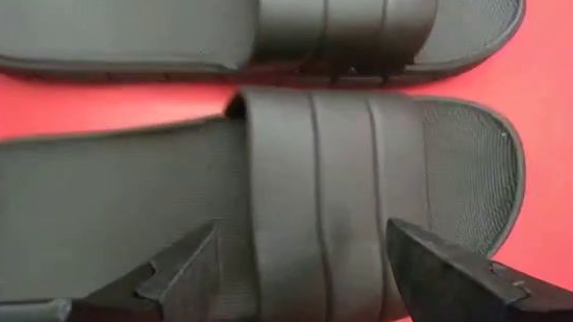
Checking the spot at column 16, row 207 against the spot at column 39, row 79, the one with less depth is the spot at column 16, row 207.
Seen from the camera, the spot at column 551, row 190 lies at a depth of 20.4 centimetres.
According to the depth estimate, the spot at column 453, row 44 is 19.6 centimetres from the camera.
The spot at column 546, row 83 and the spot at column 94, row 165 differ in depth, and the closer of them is the spot at column 94, row 165.
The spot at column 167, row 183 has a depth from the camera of 15.4 centimetres.
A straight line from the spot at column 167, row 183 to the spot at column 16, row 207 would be 6.6 centimetres long.
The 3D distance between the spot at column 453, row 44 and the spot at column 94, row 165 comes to 20.0 centimetres.
